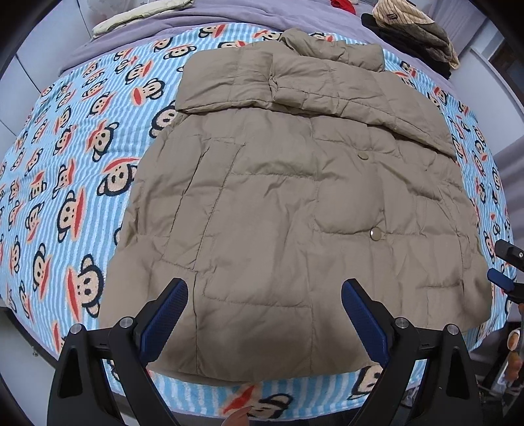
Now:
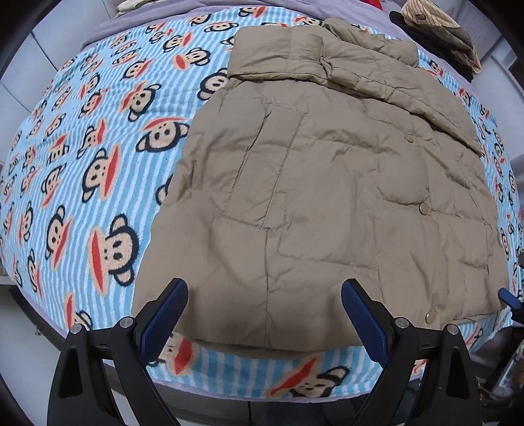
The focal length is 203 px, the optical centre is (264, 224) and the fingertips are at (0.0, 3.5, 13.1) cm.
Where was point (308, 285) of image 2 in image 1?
[231, 325]
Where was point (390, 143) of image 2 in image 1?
[333, 167]
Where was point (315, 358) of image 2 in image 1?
[254, 386]
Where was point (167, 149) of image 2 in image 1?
[122, 192]
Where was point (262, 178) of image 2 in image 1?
[194, 221]
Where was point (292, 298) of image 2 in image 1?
[217, 336]
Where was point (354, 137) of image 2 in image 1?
[290, 167]
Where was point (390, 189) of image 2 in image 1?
[329, 220]
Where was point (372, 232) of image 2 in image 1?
[305, 269]
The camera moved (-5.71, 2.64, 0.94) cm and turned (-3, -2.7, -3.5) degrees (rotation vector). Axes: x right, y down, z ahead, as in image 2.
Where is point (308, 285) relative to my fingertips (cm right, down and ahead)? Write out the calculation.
In image 1: (231, 325)
Lens distortion: too large to triangulate
Estimated depth ≈ 14.4 cm
Right of the camera ≈ 3.3 cm
Down from the camera ≈ 4.6 cm
Offset = (right, down, depth) − fingertips = (3.3, 4.6, 14.4) − (0.0, 3.5, 13.1) = (3.3, 1.1, 1.3) cm
Would the fingertips close on that exact spot? maybe
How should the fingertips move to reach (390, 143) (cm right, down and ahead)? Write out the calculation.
In image 1: (333, 167)
Lens distortion: too large to triangulate
Estimated depth ≈ 18.7 cm
Right of the camera ≈ 14.6 cm
Down from the camera ≈ -9.3 cm
Offset = (right, down, depth) − fingertips = (14.6, -9.3, 18.7) − (0.0, 3.5, 13.1) = (14.6, -12.8, 5.6) cm
Would the fingertips close on that exact spot? no
